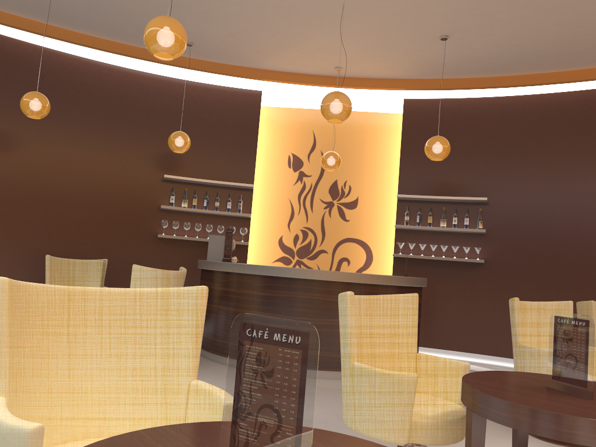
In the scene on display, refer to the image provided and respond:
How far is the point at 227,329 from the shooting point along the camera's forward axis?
5560mm

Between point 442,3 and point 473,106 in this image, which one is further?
point 473,106

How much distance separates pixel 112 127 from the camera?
292 inches

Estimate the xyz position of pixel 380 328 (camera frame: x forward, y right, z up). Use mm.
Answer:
(2994, 478, -609)

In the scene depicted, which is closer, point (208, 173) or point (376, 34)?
point (376, 34)

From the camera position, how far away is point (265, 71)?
7.72m

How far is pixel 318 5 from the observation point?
225 inches

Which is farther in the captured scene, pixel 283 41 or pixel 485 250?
pixel 485 250

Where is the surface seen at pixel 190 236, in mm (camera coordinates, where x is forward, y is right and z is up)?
(7736, -1618, -196)

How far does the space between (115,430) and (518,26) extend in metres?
5.85

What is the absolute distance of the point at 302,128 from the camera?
8768 millimetres

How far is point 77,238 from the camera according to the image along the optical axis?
7151 mm

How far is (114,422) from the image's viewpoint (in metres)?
1.86

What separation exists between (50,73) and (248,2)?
3125mm

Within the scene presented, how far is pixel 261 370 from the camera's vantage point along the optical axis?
104cm

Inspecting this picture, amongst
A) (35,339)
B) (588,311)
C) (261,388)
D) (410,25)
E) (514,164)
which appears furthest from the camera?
(514,164)

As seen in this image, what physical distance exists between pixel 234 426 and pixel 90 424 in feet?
3.33

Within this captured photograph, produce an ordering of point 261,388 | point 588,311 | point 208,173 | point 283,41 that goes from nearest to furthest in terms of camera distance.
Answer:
point 261,388, point 588,311, point 283,41, point 208,173

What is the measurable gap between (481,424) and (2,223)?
6.50m

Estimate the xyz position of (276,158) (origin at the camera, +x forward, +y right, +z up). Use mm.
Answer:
(8752, -360, 1100)

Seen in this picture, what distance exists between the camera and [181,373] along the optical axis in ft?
6.21

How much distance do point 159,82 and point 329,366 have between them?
16.2ft

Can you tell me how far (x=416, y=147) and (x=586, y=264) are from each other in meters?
2.80
